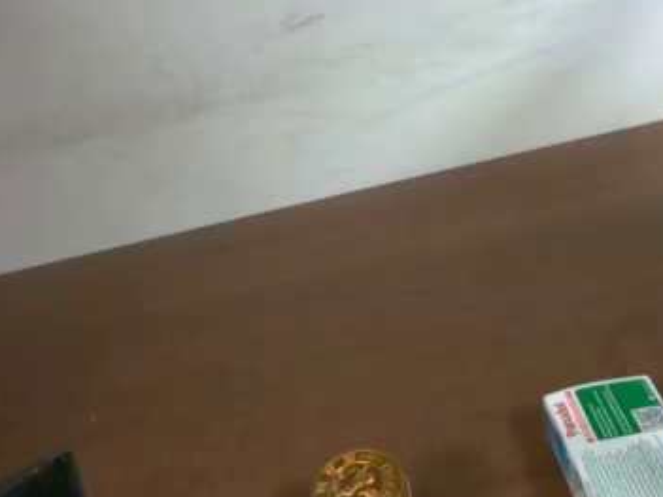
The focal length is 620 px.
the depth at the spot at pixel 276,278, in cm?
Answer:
Estimated at 52.1 cm.
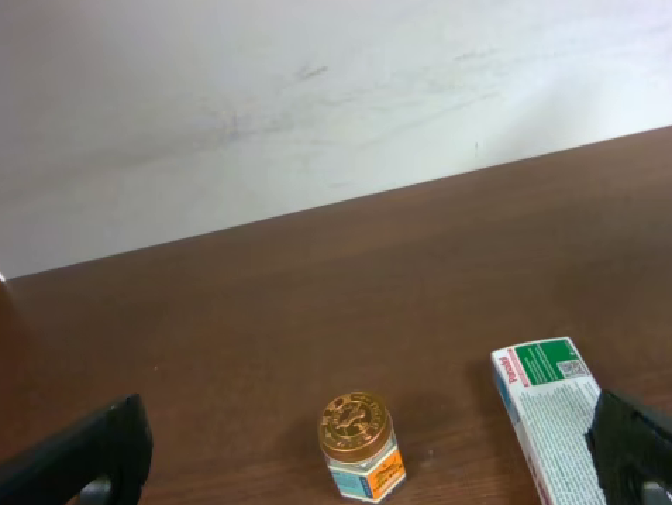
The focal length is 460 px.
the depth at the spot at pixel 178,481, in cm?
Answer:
Estimated at 30.8 cm.
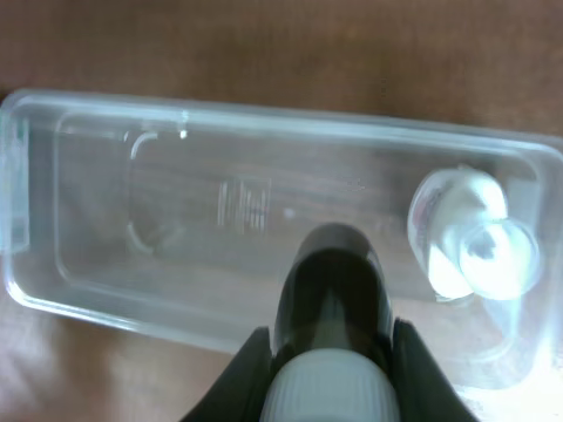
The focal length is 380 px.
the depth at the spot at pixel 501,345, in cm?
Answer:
Estimated at 27.2 cm.
